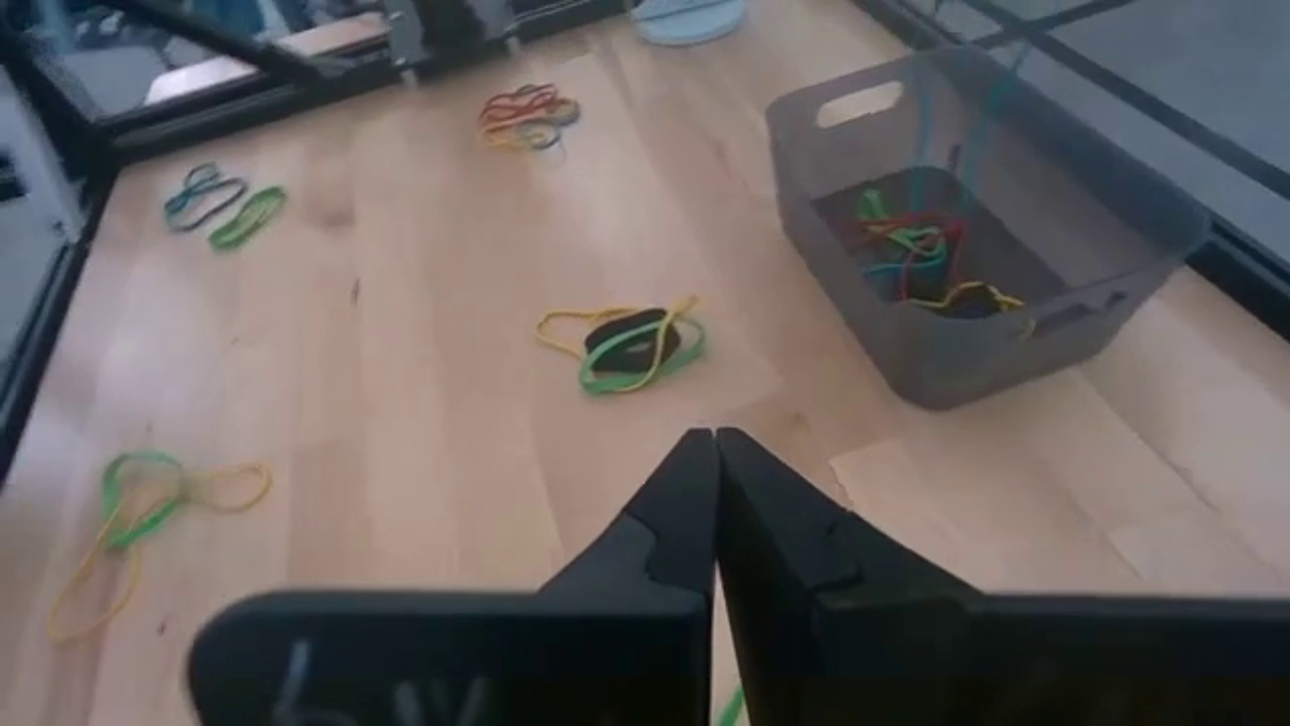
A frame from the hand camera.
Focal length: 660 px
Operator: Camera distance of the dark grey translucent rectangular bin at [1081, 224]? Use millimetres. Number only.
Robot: 358
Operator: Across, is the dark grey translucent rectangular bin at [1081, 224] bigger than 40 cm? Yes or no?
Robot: no
